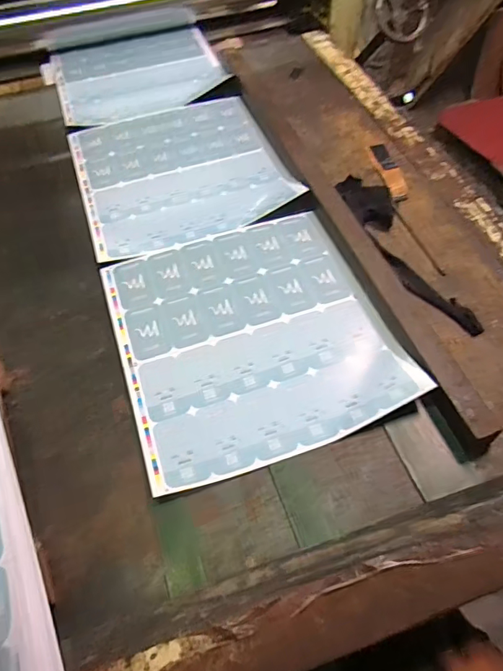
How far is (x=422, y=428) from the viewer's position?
594 mm

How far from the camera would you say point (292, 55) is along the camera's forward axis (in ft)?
3.801

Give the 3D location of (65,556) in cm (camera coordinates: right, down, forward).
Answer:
(-20.4, 24.2, 52.8)

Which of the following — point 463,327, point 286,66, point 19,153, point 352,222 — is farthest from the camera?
point 286,66

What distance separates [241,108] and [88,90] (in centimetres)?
35.7

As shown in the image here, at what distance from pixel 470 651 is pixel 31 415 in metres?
0.588

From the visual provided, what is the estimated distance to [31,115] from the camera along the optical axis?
1037mm

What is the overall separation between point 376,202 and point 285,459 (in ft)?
1.562

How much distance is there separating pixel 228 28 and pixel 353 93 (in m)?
0.465

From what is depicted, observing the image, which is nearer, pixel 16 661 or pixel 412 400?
pixel 16 661

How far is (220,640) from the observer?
1.493ft

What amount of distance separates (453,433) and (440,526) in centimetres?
12.2

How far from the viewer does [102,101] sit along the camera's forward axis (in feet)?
3.498

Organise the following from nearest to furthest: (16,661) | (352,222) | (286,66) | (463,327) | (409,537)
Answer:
(16,661), (409,537), (463,327), (352,222), (286,66)

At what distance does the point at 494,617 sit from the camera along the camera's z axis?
3.903 feet

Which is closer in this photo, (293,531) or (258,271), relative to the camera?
(293,531)

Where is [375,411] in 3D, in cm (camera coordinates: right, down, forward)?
(15.4, 9.4, 59.8)

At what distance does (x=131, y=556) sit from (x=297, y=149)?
70.0cm

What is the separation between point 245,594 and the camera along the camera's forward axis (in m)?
0.475

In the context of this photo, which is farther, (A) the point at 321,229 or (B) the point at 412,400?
(A) the point at 321,229

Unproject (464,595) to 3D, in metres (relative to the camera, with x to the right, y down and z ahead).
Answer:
(0.212, 0.259, 0.474)

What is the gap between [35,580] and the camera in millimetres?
380

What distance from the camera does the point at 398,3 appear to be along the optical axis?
1134mm
